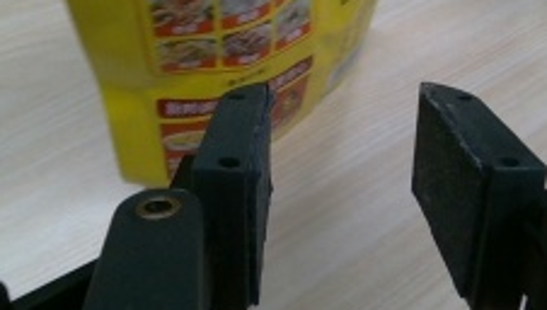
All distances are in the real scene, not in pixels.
Quick check: how far is point (475,13) from point (386,35)? No need to be exact. 5cm.
Quick check: how far is point (325,173) from point (415,233)? No need to be exact. 4cm.
Quick check: how far is point (441,221) from point (49,6)? No need to be exact. 21cm.
